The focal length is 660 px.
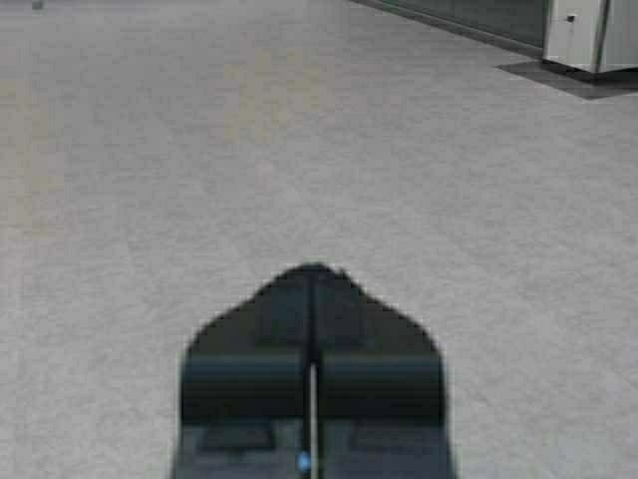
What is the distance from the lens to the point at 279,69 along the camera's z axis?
4.90m

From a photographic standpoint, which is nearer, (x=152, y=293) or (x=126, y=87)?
(x=152, y=293)

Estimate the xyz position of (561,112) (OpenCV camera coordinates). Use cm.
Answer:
(144.3, -84.8, 392.1)

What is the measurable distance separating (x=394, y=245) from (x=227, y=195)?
855 millimetres

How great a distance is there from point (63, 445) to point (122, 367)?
0.31 metres

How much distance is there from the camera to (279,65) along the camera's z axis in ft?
16.47

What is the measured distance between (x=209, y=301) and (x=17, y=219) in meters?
1.13

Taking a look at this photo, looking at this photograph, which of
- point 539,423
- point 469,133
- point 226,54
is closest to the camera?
point 539,423

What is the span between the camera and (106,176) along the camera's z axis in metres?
3.19

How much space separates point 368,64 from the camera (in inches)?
196.71

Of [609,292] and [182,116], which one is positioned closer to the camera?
[609,292]

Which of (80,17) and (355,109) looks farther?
(80,17)

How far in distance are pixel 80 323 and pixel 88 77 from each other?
323.3 centimetres

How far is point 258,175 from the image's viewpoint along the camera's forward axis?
3.16 meters

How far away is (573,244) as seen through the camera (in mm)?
2499

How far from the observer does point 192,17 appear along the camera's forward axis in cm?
685.9

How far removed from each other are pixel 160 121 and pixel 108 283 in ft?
5.99

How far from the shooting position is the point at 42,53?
5.54 meters

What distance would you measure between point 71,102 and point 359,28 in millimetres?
2946

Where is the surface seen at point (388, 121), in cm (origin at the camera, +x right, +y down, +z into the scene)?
(40.2, -77.4, 382.0)

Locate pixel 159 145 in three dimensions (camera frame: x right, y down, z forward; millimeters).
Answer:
(-857, -591, 3552)

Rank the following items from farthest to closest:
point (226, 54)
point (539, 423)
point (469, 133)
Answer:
point (226, 54), point (469, 133), point (539, 423)

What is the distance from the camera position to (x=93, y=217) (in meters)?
2.80
